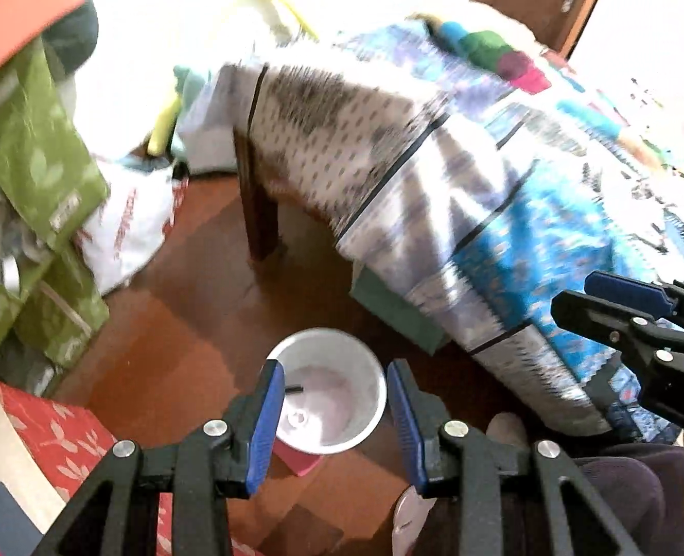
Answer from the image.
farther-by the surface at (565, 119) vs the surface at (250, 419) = 35.6 cm
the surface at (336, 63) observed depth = 29.5 cm
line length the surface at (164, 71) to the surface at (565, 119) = 98.4 cm
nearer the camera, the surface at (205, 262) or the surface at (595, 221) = the surface at (595, 221)
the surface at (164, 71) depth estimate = 64.6 cm
